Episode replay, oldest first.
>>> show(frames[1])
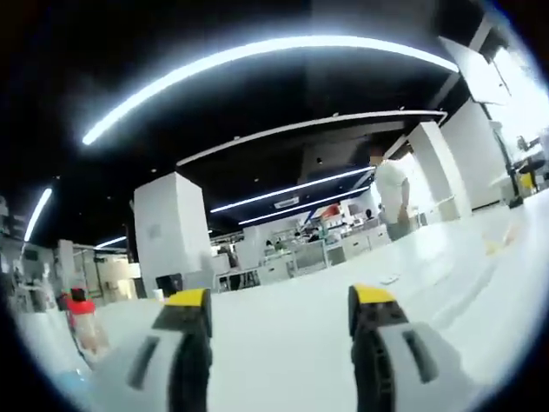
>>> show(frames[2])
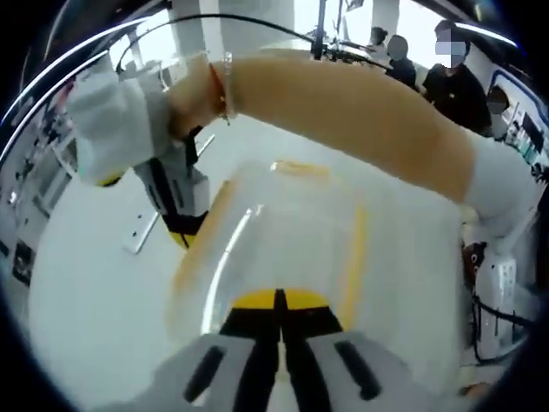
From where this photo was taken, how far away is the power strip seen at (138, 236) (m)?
From the viewpoint of this photo, the power strip seen at (138, 236) is 0.24 metres away.
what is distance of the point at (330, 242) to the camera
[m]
From the lens, the point at (330, 242) is about 0.23 metres away.
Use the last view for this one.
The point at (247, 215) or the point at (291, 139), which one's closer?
Depth-wise, of the point at (291, 139) and the point at (247, 215), the nearer is the point at (247, 215).
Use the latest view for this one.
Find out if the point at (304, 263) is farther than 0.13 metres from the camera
yes
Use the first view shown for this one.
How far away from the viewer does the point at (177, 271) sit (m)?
The depth at the point at (177, 271) is 2.42 metres.
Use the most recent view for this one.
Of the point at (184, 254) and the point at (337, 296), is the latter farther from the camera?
no
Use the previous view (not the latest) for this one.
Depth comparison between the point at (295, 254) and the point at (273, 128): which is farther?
Of the point at (295, 254) and the point at (273, 128), the one with the larger depth is the point at (273, 128).
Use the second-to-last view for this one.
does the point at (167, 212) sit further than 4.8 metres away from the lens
no
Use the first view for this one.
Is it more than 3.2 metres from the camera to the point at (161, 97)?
no
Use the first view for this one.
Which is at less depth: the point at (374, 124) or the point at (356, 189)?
The point at (374, 124) and the point at (356, 189) differ in depth, and the closer of them is the point at (374, 124).
